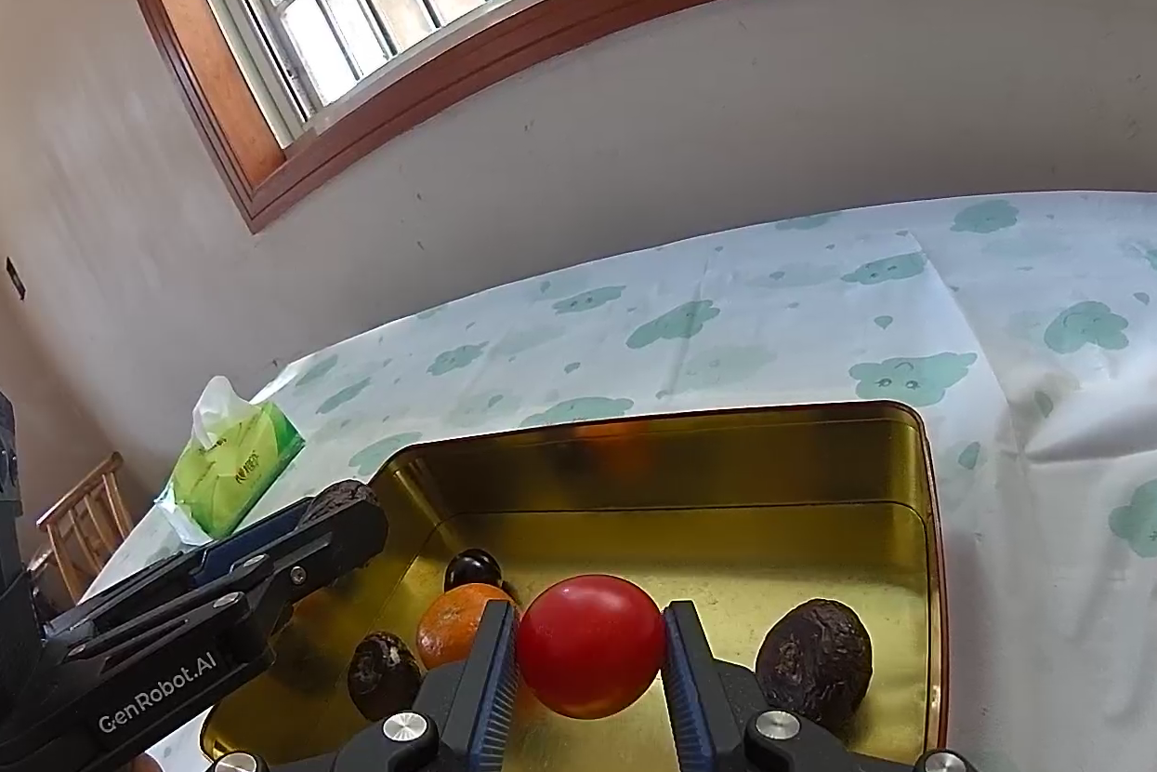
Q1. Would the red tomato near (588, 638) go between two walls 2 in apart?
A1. yes

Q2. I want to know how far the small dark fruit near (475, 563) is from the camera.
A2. around 9.0 in

